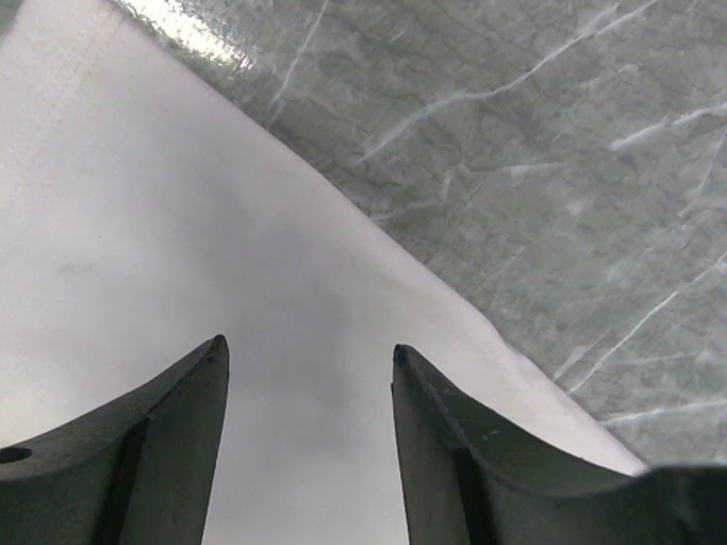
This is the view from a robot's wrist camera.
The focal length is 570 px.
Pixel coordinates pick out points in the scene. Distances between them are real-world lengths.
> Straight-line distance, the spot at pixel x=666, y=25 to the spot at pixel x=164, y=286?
205mm.
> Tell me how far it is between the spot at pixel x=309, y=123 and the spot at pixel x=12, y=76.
88mm.
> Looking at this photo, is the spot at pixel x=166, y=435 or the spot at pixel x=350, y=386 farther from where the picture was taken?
The spot at pixel x=350, y=386.
